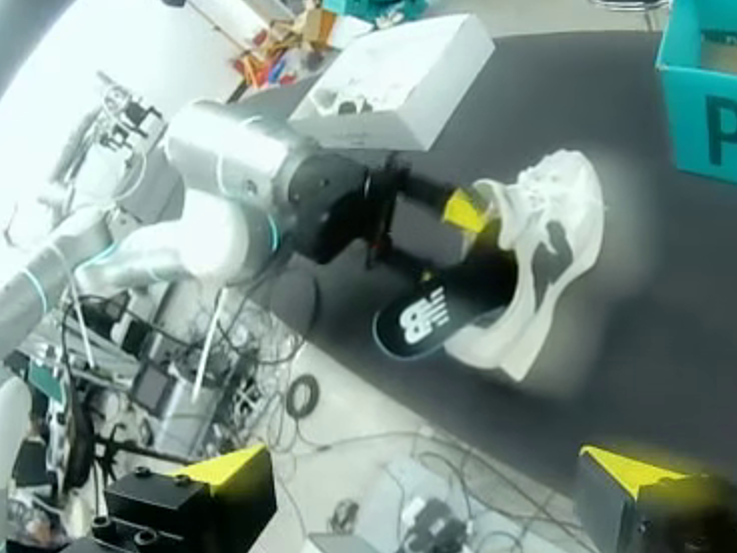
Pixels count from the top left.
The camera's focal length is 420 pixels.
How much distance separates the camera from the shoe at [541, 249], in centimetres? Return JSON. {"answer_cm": 39.2}
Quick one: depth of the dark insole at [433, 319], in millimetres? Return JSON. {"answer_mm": 344}
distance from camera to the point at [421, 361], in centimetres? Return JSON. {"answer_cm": 52.0}
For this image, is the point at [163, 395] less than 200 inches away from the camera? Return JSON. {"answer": true}
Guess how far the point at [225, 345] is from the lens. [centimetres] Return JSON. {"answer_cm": 221.0}
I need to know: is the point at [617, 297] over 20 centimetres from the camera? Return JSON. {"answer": true}
